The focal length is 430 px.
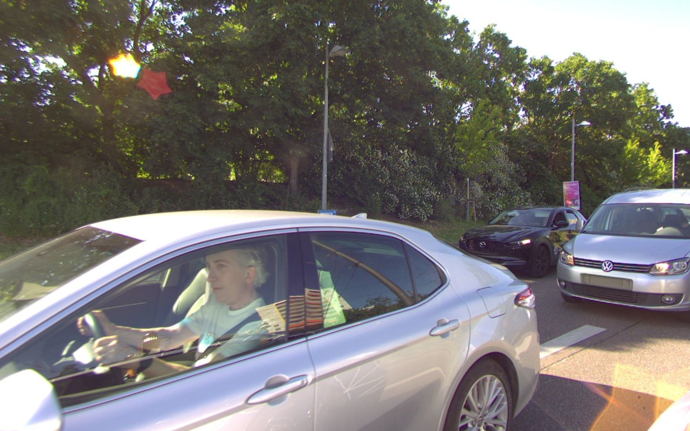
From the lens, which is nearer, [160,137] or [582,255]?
[582,255]

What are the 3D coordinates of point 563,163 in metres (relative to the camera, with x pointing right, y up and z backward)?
(15.63, 3.57, -31.00)

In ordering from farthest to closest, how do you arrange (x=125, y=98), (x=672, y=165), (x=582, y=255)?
1. (x=672, y=165)
2. (x=125, y=98)
3. (x=582, y=255)

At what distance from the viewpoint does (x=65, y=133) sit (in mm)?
15452

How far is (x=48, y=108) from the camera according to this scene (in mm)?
14103

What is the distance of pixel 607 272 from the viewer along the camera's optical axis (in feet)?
19.6

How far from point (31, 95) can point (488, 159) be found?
23527 mm

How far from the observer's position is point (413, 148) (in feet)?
87.8

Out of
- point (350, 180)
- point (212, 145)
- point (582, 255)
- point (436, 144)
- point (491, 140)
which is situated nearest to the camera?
point (582, 255)

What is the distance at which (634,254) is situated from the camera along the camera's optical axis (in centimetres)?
590

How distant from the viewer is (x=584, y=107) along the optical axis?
1174 inches

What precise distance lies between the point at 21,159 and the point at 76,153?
1618mm

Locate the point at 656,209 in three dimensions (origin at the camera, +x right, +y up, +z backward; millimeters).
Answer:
(5883, 122, -8269)

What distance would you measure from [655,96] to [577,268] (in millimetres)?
52155

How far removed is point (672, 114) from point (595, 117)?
29.9 metres

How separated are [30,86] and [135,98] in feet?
17.1

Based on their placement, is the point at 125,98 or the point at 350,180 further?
the point at 350,180

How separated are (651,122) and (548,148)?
29333mm

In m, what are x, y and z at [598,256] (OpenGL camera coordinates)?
(3.58, -0.56, -6.20)

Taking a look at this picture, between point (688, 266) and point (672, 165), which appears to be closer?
point (688, 266)

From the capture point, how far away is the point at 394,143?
22563 millimetres

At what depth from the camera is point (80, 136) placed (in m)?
15.5

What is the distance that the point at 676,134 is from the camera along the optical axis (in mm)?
48095
